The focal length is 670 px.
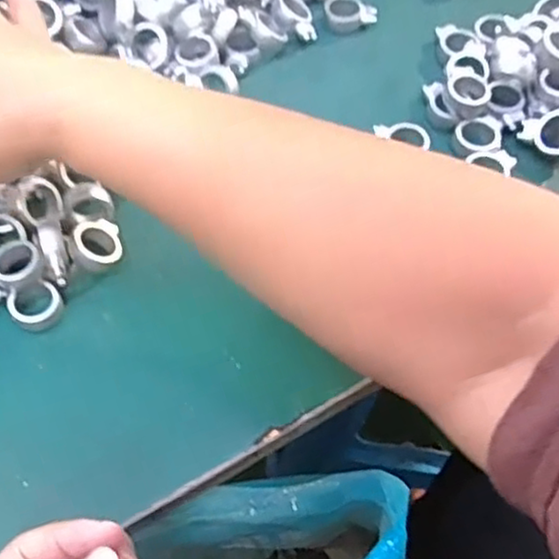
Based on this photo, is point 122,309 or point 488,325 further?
point 122,309

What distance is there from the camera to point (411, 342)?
23.5cm

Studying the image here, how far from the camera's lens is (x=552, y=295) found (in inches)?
8.42

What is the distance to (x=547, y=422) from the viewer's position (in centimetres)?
20.3

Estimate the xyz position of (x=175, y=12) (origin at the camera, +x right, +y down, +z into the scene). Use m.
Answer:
(-0.063, -0.152, 0.432)

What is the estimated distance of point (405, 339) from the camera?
236mm

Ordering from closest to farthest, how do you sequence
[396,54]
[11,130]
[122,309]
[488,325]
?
[488,325] → [11,130] → [122,309] → [396,54]

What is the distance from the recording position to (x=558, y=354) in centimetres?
20.7

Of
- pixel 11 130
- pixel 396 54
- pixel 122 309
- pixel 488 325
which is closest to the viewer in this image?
pixel 488 325

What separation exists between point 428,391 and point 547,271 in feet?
0.194

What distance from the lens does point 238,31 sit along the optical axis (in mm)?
450

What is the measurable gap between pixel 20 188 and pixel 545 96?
30.1cm

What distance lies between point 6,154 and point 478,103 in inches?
10.55

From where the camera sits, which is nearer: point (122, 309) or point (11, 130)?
point (11, 130)

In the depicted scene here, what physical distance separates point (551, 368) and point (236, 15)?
1.043 ft

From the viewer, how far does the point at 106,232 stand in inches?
14.14

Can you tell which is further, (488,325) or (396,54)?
(396,54)

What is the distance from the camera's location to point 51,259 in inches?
13.13

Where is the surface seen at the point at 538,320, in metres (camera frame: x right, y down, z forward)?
(0.081, 0.015, 0.215)

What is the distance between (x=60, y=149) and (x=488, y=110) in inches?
10.02

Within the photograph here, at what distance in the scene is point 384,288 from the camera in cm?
23.3

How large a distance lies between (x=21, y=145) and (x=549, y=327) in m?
0.220

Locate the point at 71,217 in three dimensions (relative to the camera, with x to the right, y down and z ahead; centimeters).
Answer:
(-11.2, -3.0, 36.5)
